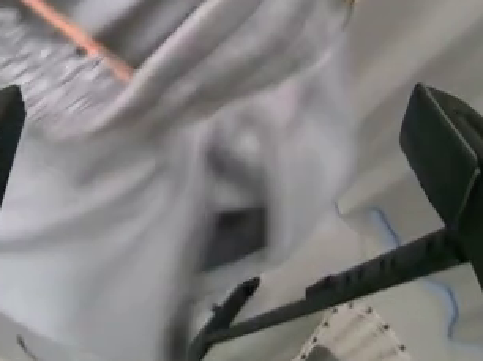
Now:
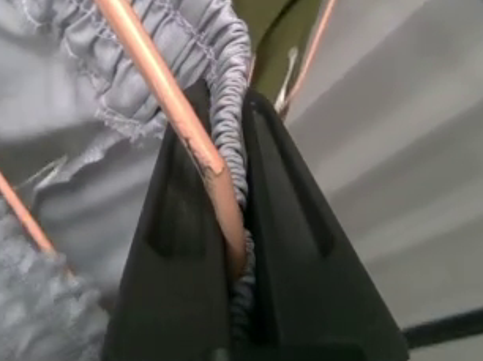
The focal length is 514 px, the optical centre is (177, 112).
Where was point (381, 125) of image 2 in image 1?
[431, 12]
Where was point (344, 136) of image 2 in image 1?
[391, 32]
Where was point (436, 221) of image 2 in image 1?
out of view
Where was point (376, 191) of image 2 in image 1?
[432, 83]
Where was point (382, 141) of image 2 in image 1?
[434, 29]
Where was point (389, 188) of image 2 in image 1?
[445, 78]
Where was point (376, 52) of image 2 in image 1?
out of view
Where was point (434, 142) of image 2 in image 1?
out of view
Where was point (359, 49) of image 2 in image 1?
out of view
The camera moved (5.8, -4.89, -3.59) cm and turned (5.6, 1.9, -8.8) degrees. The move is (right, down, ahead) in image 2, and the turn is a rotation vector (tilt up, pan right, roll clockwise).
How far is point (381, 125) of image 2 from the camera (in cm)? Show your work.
In image 1: (431, 12)
Lens distortion: small
With the camera's turn undone = (431, 12) rotated by (-5.6, -1.9, 8.8) degrees = (416, 102)
Shift in x = 416 - 381 = 35 px
Pixels from centre = 416 - 177 = 239 px
Depth = (focal length * move right - pixels from centre * move ahead) / shift = (514 * 5.8 - 239 * (-3.59)) / 35 = (2981.2 - (-858.01)) / 35 = 3839.21 / 35 = 109.7 cm
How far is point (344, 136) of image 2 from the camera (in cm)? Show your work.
In image 1: (391, 32)
Lens distortion: small
With the camera's turn undone = (391, 32) rotated by (-5.6, -1.9, 8.8) degrees = (376, 115)
Shift in x = 376 - 344 = 32 px
Pixels from centre = 376 - 177 = 199 px
Depth = (focal length * move right - pixels from centre * move ahead) / shift = (514 * 5.8 - 199 * (-3.59)) / 32 = (2981.2 - (-714.41)) / 32 = 3695.61 / 32 = 115.5 cm
